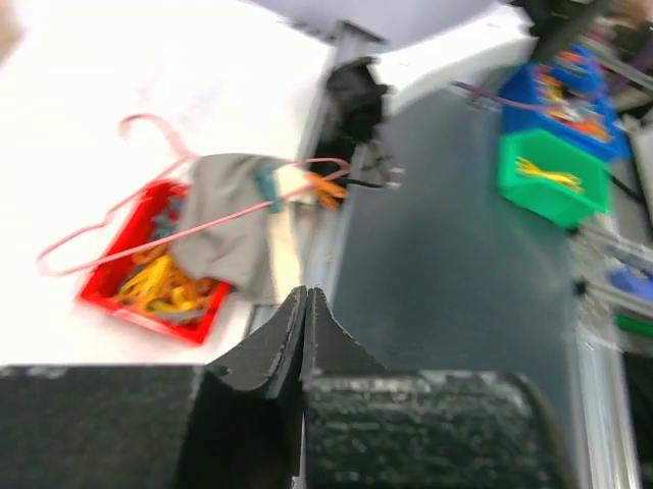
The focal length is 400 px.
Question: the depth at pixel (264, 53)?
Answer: approximately 0.652 m

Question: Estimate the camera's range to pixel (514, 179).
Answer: approximately 0.665 m

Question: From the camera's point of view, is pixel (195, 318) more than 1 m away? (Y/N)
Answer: N

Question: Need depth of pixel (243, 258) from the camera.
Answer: approximately 0.404 m

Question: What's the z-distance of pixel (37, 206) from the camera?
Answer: approximately 0.442 m

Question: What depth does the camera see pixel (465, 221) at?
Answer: approximately 0.652 m

